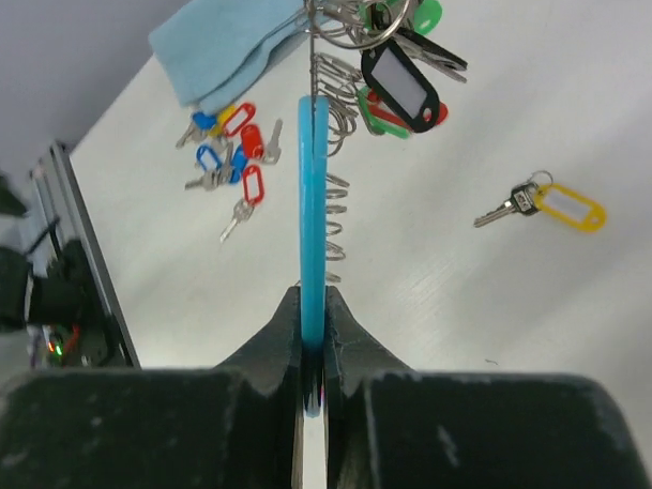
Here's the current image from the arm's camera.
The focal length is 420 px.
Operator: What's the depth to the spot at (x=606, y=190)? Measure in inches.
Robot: 11.2 in
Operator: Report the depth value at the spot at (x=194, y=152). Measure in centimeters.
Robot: 50.5 cm
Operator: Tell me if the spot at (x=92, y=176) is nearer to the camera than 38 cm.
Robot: No
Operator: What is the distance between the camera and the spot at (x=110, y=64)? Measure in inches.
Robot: 25.2 in
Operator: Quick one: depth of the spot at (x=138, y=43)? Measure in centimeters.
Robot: 63.6 cm
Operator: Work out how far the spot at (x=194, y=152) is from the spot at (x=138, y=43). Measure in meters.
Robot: 0.271 m
